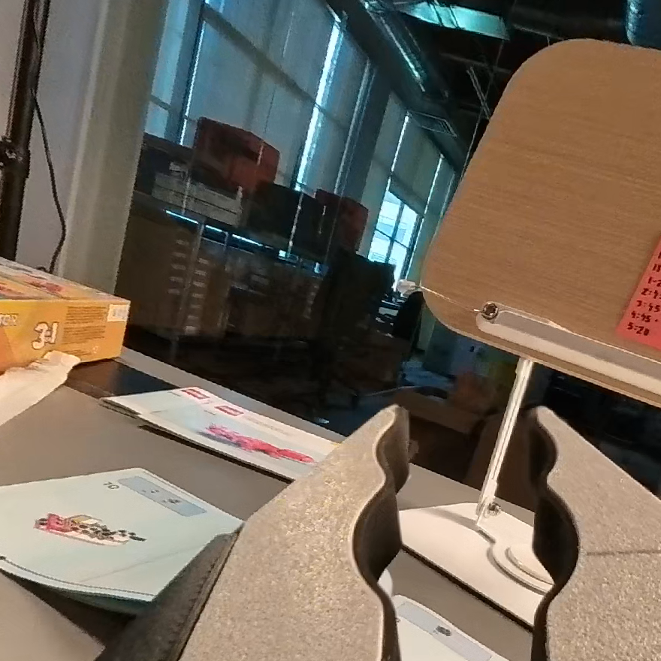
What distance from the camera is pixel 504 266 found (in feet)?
1.422

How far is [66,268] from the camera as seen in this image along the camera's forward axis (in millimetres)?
3697

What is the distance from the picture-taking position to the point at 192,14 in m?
4.641

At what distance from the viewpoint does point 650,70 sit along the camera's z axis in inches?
17.18

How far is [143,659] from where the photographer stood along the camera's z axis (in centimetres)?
7.5

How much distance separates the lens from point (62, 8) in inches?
139.95

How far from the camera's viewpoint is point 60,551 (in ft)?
0.973

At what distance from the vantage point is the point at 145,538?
1.066ft

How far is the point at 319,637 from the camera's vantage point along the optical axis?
73 millimetres
